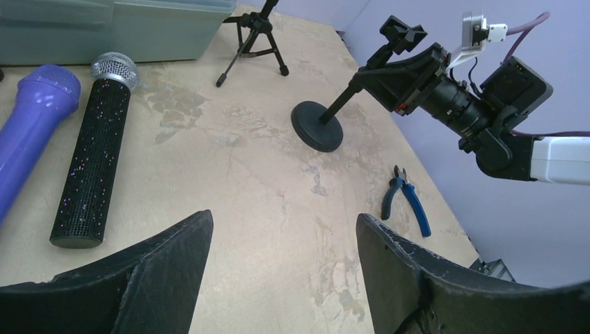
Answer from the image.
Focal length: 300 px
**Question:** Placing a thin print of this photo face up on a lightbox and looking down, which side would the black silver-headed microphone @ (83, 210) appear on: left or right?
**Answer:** Left.

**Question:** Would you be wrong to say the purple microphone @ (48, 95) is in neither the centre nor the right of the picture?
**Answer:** No.

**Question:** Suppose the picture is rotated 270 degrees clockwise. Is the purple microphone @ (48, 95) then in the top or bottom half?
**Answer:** Bottom.

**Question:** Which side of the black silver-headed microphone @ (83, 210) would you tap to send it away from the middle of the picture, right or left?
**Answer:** Right.

